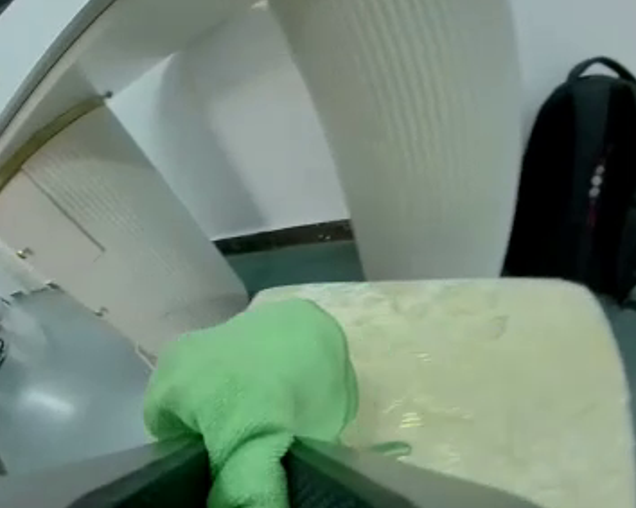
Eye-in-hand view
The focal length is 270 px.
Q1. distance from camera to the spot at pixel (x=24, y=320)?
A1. Roughly 1499 millimetres

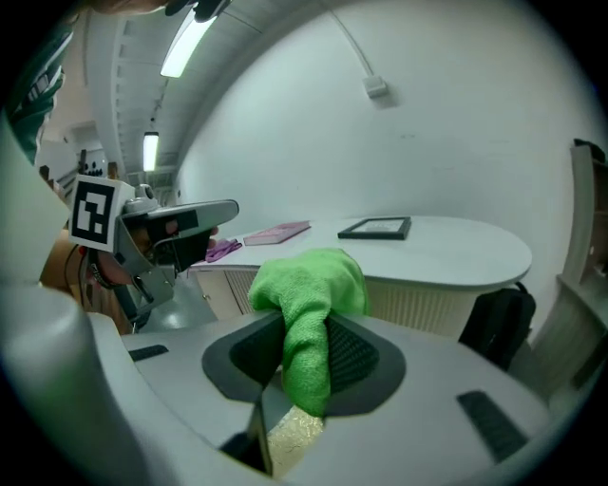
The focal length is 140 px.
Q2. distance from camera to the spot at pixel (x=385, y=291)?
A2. Roughly 175 millimetres

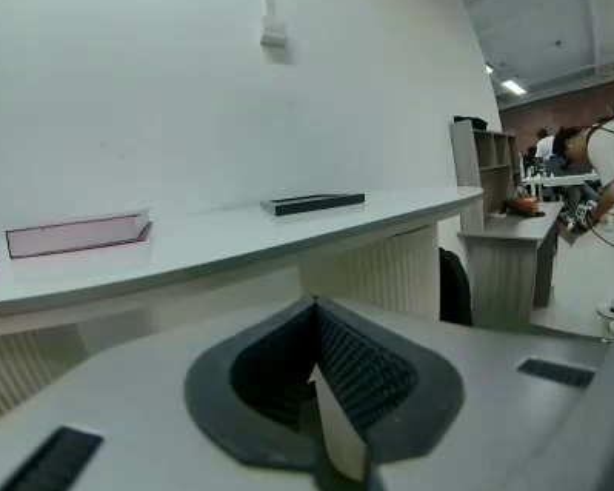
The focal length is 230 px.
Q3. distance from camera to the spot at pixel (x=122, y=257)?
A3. Roughly 164 millimetres

